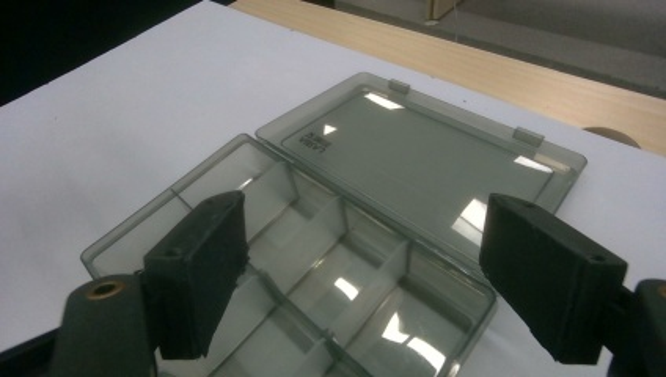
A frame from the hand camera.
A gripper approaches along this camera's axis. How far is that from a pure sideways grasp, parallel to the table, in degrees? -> 51
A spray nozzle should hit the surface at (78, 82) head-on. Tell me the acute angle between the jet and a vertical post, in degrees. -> 0
